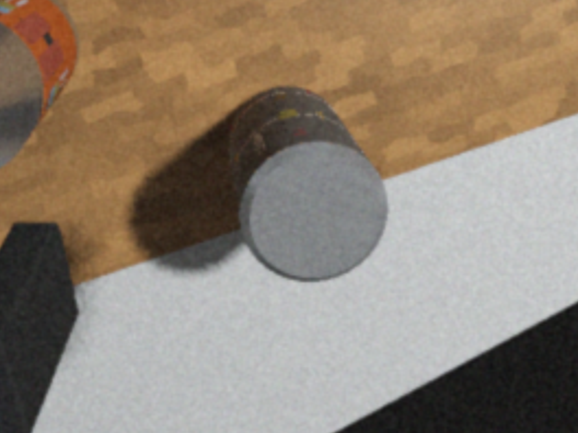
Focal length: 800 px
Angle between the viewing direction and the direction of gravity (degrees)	22
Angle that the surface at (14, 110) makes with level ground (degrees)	63
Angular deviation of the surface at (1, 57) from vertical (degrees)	26
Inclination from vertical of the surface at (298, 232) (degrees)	90
